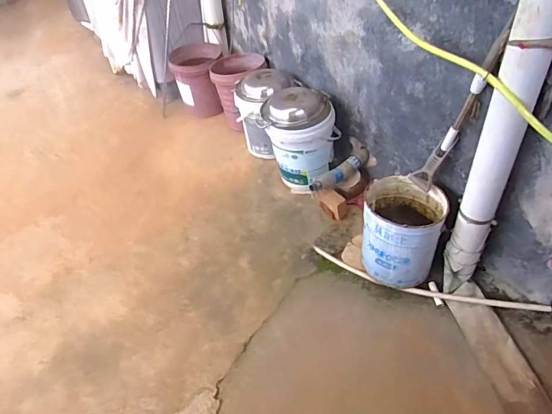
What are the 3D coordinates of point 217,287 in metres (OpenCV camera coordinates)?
(-0.227, 0.317, 1.721)

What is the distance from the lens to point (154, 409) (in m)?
1.44

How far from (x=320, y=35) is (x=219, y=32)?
869 millimetres

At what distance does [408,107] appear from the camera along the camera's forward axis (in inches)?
60.21

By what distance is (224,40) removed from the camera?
243.2 cm

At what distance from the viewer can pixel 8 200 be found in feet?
7.50

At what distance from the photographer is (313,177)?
6.260 feet

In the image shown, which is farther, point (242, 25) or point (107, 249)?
point (242, 25)

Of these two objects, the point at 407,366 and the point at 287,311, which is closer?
the point at 407,366

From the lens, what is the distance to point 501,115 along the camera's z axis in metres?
1.06

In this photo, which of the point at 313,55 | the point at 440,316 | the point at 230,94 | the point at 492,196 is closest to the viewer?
the point at 492,196

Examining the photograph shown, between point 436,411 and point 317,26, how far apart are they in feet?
4.98

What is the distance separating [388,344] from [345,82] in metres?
1.07

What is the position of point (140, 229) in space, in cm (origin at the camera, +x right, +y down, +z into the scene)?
(-62.0, 9.4, 199.3)

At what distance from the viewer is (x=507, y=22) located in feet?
3.38

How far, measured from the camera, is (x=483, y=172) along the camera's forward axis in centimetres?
124.8

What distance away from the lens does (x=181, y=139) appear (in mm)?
2419

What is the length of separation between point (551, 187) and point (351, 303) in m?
0.80

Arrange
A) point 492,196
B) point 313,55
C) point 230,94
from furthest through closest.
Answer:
point 230,94
point 313,55
point 492,196

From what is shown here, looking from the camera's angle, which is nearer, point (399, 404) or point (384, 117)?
point (399, 404)

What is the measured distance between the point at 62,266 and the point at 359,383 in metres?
1.35

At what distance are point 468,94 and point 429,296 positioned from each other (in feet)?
2.62

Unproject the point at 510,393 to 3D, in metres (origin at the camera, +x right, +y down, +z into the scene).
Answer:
(0.774, 0.607, 1.363)
